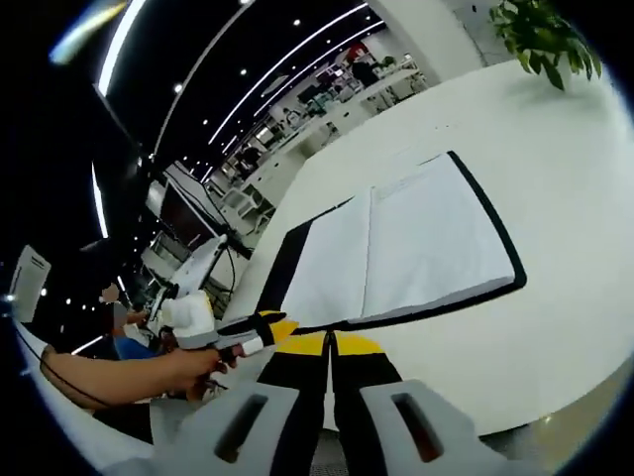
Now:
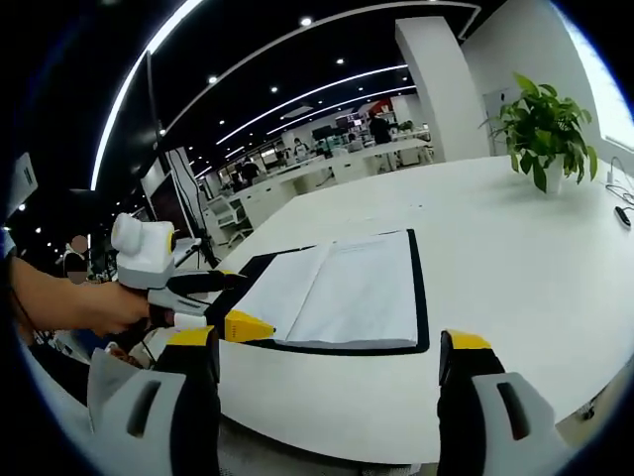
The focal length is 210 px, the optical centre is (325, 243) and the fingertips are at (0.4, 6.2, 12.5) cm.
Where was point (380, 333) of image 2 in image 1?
[475, 278]
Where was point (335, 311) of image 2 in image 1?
[409, 266]
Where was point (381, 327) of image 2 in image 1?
[474, 269]
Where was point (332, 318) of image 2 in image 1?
[410, 275]
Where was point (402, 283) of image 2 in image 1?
[470, 211]
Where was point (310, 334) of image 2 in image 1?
[390, 301]
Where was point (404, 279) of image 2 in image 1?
[470, 206]
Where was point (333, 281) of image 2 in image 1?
[392, 228]
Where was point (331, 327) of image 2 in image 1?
[414, 286]
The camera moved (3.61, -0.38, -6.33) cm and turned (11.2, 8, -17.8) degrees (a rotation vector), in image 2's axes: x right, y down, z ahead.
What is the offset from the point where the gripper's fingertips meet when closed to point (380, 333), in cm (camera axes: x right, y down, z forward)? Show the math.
Match in image 1: (475, 278)
Lens distortion: too large to triangulate
Depth by eye ≈ 24.2 cm
Right of the camera ≈ 7.0 cm
Down from the camera ≈ 11.5 cm
Offset = (right, down, depth) − fingertips = (7.0, 11.5, 24.2) − (0.4, 6.2, 12.5) = (6.6, 5.3, 11.7) cm
Between the fingers? no
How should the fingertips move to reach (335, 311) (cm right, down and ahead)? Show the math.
Match in image 1: (409, 266)
Lens distortion: too large to triangulate
Depth by eye ≈ 30.9 cm
Right of the camera ≈ 1.5 cm
Down from the camera ≈ 10.5 cm
Offset = (right, down, depth) − fingertips = (1.5, 10.5, 30.9) − (0.4, 6.2, 12.5) = (1.1, 4.3, 18.4) cm
Between the fingers? no
